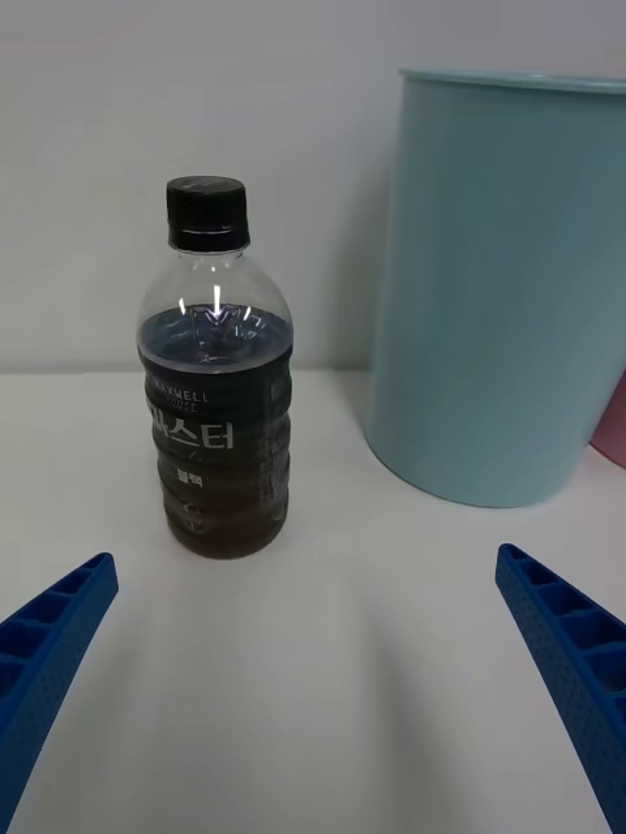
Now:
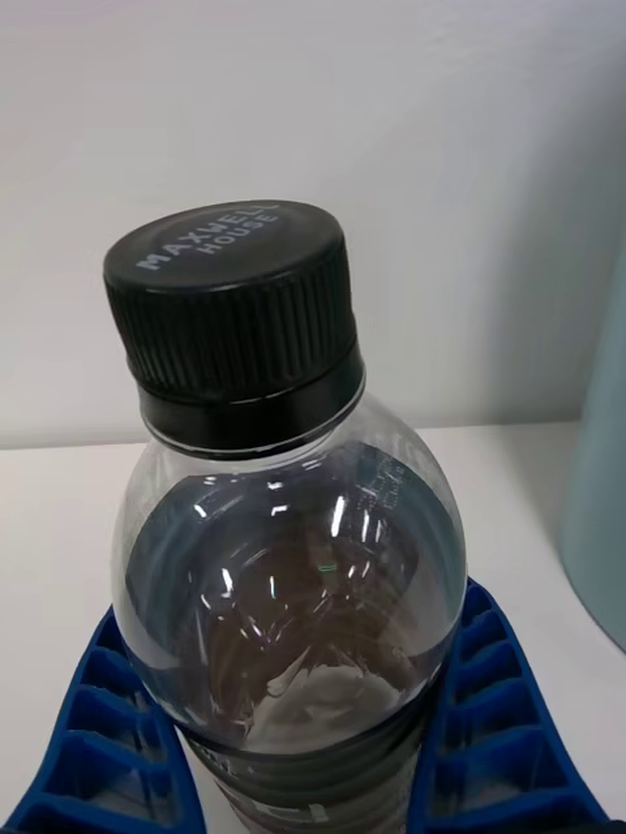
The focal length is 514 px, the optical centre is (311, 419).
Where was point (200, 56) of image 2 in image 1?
[158, 103]
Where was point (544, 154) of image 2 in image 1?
[362, 195]
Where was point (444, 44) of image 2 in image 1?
[306, 125]
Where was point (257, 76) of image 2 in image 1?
[194, 121]
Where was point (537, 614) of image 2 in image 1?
[351, 461]
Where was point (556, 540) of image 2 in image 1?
[366, 428]
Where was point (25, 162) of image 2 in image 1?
[19, 147]
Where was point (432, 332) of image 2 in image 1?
[295, 302]
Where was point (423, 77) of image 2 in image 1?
[294, 140]
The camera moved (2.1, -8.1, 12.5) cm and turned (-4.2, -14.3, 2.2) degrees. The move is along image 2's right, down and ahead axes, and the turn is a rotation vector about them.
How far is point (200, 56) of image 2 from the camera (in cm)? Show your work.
In image 1: (158, 103)
Lens distortion: small
Corrected for the turn = (158, 103) rotated by (4.2, 14.3, -2.2) degrees = (274, 68)
Shift in x = 274 - 200 = 74 px
Pixels from centre = 274 - 311 = -37 px
Depth = (focal length × move right - pixels from centre × move ahead) / shift = (514 × 2.1 - (-37) × 12.5) / 74 = (1079.4 - (-462.5)) / 74 = 1541.9 / 74 = 20.8 cm
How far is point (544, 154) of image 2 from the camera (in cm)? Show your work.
In image 1: (362, 195)
Lens distortion: small
Corrected for the turn = (362, 195) rotated by (4.2, 14.3, -2.2) degrees = (492, 129)
Shift in x = 492 - 544 = -52 px
Pixels from centre = 492 - 311 = 181 px
Depth = (focal length × move right - pixels from centre × move ahead) / shift = (514 × 2.1 - 181 × 12.5) / (-52) = (1079.4 - 2262.5) / (-52) = -1183.1 / (-52) = 22.8 cm
